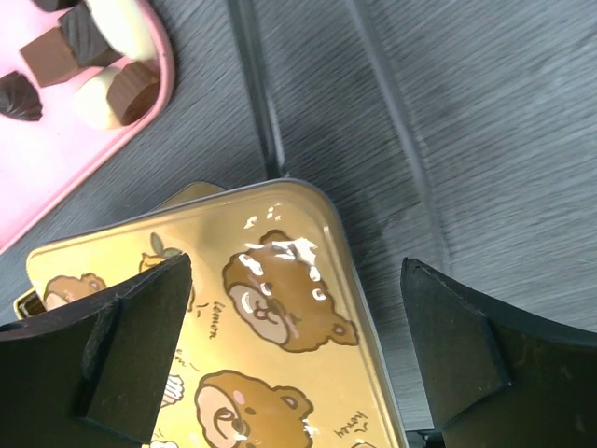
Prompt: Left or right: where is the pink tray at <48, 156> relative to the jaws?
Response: left

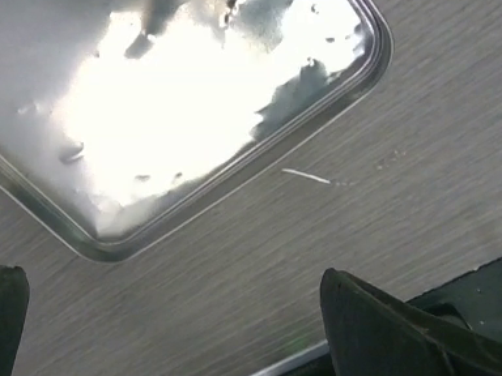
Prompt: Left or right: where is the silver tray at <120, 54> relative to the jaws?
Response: left

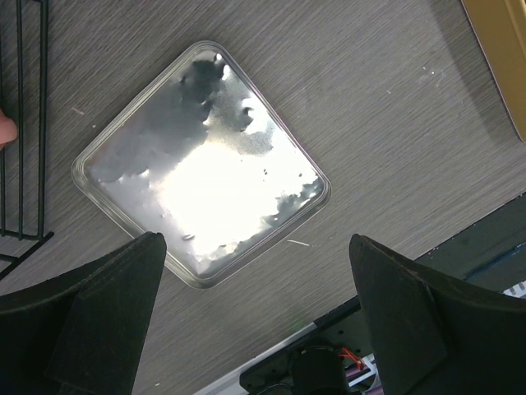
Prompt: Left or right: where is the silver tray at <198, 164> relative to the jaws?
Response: left

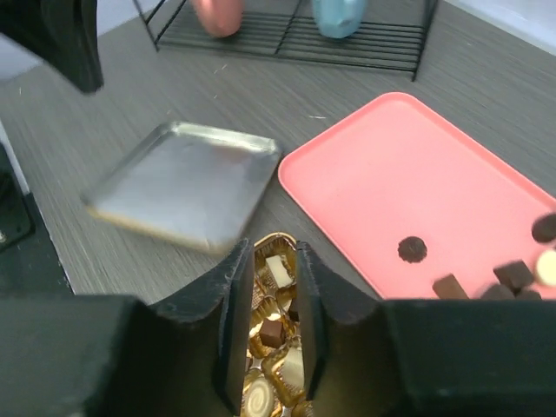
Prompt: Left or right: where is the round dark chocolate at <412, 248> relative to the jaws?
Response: right

